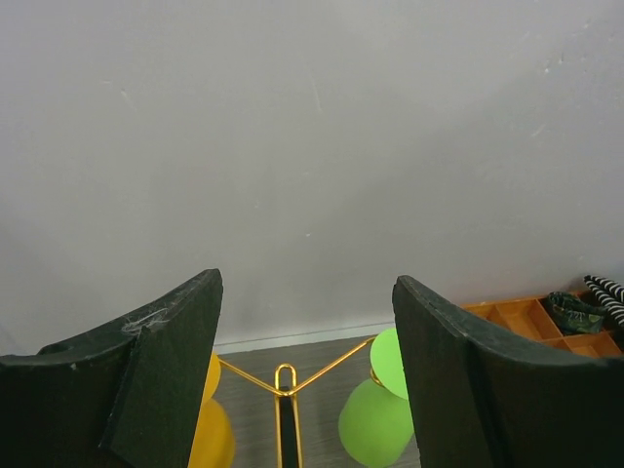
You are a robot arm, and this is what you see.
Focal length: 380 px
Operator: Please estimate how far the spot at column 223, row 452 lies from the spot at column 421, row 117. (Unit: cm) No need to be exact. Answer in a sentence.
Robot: The direct distance between the spot at column 223, row 452 and the spot at column 421, row 117 works out to 41 cm.
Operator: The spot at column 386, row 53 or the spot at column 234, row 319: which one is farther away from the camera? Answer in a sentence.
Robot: Seen from the camera, of the spot at column 386, row 53 and the spot at column 234, row 319 the further one is the spot at column 234, row 319.
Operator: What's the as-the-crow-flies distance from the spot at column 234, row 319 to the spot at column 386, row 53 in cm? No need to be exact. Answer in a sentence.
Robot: The segment joining the spot at column 234, row 319 and the spot at column 386, row 53 has a length of 45 cm.
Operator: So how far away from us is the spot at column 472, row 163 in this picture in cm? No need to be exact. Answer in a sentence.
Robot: The range from the camera to the spot at column 472, row 163 is 49 cm.
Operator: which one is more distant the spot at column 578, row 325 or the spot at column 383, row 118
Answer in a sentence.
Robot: Comparing the spot at column 383, row 118 and the spot at column 578, row 325, the more distant object is the spot at column 578, row 325.
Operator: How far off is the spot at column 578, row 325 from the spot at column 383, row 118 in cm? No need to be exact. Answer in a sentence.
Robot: The distance separating the spot at column 383, row 118 and the spot at column 578, row 325 is roughly 52 cm.
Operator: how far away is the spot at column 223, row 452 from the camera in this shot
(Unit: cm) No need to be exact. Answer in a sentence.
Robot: From the viewpoint of this photo, the spot at column 223, row 452 is 38 cm away.
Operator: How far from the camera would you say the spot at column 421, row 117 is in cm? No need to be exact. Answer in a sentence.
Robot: The distance from the camera to the spot at column 421, row 117 is 43 cm.
